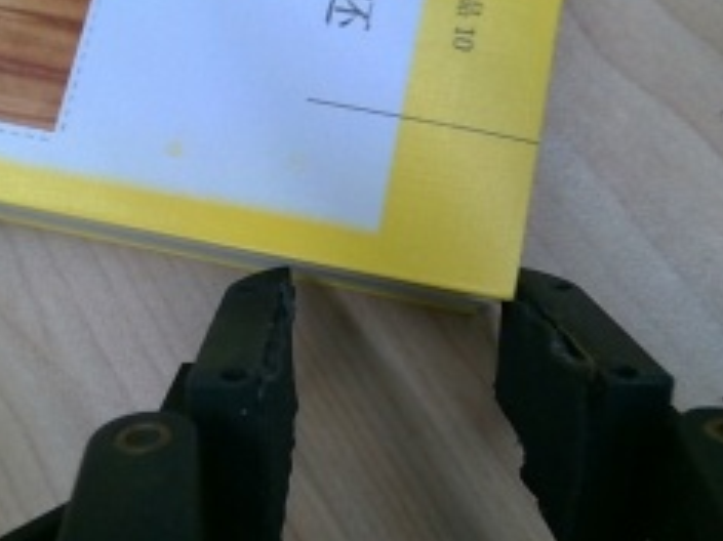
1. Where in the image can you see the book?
198,75
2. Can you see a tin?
no
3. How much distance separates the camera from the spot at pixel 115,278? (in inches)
~4 inches
